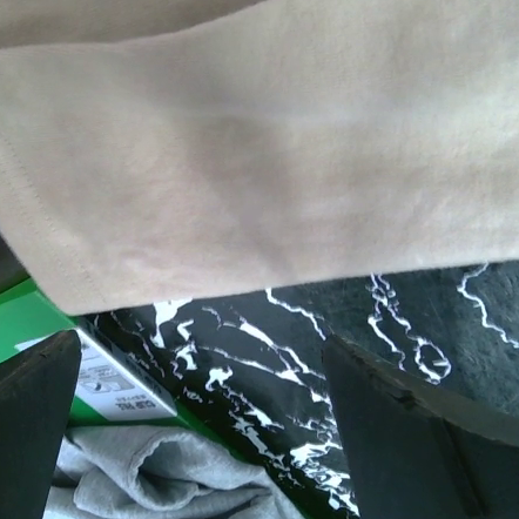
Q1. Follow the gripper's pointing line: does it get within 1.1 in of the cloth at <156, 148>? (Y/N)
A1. N

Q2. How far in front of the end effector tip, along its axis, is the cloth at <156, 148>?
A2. I'd say 3.8 cm.

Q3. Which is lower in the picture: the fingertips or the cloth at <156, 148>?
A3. In the picture, the fingertips appear lower than the cloth at <156, 148>.

